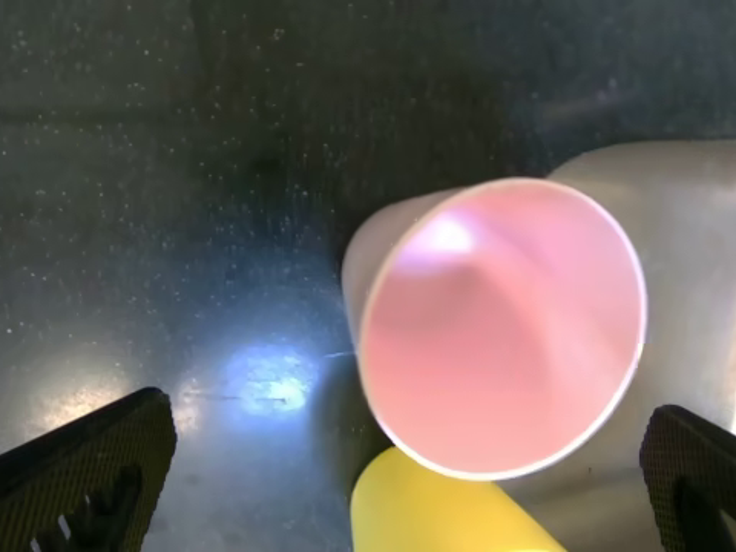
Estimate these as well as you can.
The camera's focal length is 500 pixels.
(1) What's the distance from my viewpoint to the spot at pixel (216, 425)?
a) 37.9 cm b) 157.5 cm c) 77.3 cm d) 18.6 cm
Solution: d
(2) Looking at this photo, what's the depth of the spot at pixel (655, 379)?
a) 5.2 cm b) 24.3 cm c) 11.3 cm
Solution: b
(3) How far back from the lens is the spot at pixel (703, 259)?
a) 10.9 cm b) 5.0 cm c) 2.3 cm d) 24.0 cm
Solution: d
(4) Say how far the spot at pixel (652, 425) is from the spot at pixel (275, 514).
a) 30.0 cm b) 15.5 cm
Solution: b
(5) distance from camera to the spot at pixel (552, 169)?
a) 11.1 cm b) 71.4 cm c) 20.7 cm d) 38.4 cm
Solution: c
